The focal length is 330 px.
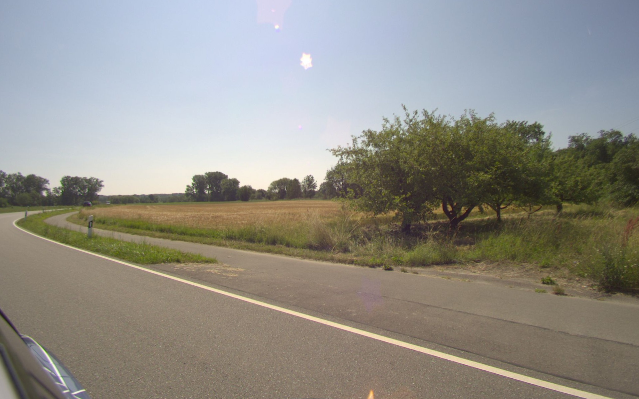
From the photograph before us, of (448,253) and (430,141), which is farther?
(430,141)

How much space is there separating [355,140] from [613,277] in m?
9.27

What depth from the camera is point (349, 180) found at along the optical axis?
16.5 meters

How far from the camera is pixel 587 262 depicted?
6741 mm

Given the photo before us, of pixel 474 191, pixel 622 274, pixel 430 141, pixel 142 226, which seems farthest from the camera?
pixel 142 226

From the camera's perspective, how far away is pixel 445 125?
14.0 m

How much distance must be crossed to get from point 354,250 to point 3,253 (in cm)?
1118

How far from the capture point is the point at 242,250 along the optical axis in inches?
467

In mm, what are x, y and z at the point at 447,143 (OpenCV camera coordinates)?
(5489, -2209, 13737)

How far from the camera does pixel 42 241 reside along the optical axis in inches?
565

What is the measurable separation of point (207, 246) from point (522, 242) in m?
11.0

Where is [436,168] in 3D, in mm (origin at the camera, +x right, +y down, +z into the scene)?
(4599, -1098, 12484)

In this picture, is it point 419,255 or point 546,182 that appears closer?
point 419,255

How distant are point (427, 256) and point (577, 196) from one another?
18796 millimetres

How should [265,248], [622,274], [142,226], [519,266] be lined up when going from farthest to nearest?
[142,226], [265,248], [519,266], [622,274]

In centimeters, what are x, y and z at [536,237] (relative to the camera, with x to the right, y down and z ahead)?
(643, 111, 962)

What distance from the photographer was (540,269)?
25.5 feet

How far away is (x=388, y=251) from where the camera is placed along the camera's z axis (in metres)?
9.99

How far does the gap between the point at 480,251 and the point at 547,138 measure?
12907 mm

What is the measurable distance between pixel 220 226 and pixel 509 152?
1486 centimetres

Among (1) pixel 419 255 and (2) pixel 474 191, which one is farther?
(2) pixel 474 191

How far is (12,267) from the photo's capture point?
26.4 ft

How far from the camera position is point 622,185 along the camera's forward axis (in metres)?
29.4
